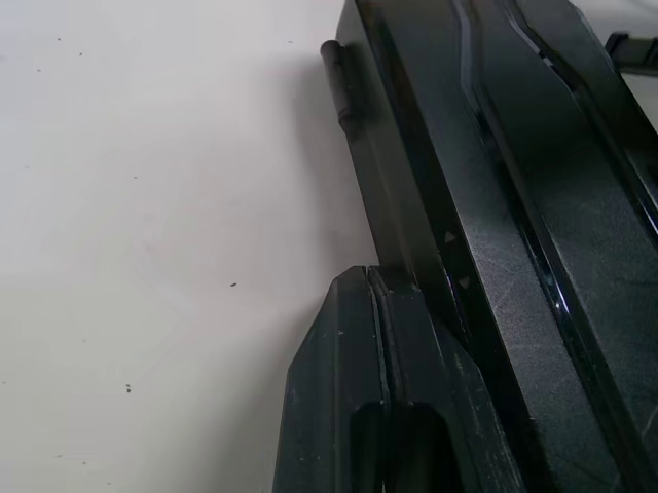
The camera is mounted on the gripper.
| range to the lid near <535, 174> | 0.09 m. |
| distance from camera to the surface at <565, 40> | 0.11 m. |
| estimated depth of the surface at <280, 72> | 0.13 m. |
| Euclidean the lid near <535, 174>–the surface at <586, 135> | 0.02 m. |
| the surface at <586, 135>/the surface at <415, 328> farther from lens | The surface at <586, 135>. |
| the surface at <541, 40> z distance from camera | 0.11 m. |
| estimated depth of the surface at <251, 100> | 0.13 m. |
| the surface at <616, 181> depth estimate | 0.09 m. |
